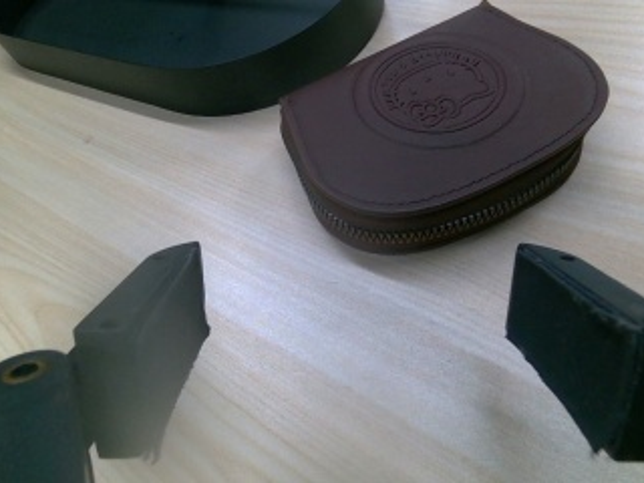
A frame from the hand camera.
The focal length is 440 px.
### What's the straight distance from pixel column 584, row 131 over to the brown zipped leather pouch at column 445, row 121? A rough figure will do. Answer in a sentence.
The distance separating pixel column 584, row 131 and the brown zipped leather pouch at column 445, row 121 is roughly 0.04 meters.

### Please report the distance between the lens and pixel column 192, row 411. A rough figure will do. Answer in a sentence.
The estimated depth of pixel column 192, row 411 from the camera is 0.14 meters.

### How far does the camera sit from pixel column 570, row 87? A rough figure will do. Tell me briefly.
Pixel column 570, row 87 is at a depth of 0.15 meters.

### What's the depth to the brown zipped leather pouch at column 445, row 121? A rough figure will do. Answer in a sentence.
The scene depth at the brown zipped leather pouch at column 445, row 121 is 0.15 meters.

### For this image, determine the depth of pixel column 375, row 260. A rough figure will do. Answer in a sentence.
Pixel column 375, row 260 appears at a camera distance of 0.16 meters.

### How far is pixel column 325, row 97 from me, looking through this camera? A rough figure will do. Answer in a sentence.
The range from the camera to pixel column 325, row 97 is 0.17 meters.

